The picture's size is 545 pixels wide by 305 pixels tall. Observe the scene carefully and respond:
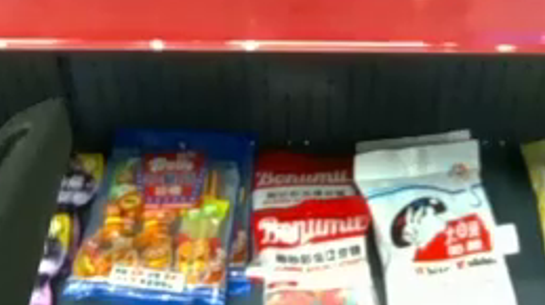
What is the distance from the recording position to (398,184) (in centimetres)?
73.7

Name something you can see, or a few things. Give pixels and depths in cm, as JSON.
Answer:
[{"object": "red-edged shelf", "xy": [245, 7], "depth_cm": 36.9}]

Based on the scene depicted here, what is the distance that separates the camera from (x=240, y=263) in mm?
713

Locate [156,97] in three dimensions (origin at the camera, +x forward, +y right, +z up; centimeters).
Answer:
(80.7, -13.3, 6.3)

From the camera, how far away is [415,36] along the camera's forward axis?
1.211 feet

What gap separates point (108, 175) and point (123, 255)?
11.2 cm

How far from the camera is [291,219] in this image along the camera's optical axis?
2.353 feet

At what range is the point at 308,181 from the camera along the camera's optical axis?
78.6 centimetres

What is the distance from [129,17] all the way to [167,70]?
0.41m

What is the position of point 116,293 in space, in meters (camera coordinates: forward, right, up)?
(0.678, -0.151, -0.138)

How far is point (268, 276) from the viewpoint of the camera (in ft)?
2.26

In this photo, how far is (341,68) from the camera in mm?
775

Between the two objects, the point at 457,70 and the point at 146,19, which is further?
the point at 457,70

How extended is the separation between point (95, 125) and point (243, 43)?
0.50 m

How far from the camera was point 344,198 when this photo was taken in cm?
73.6

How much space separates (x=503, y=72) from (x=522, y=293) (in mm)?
246

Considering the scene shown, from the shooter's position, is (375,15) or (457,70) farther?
(457,70)
